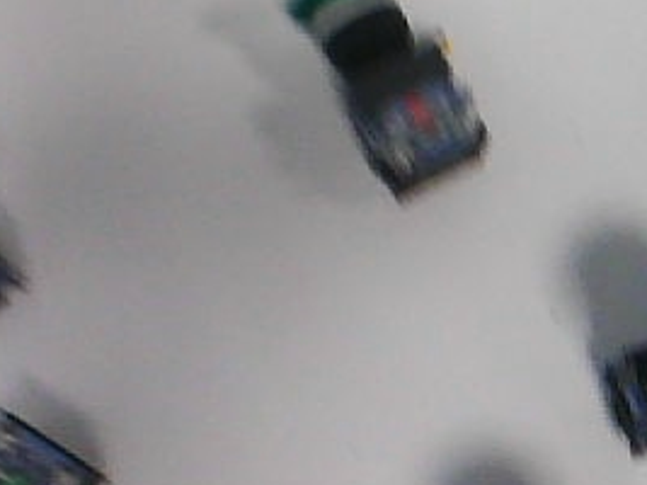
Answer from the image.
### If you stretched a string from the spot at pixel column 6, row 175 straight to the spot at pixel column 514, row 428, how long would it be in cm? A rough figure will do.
approx. 19 centimeters

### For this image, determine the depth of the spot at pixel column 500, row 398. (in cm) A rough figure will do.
approx. 38 centimeters

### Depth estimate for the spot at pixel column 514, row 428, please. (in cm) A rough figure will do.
approx. 37 centimeters

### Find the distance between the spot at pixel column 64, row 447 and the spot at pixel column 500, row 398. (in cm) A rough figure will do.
approx. 14 centimeters

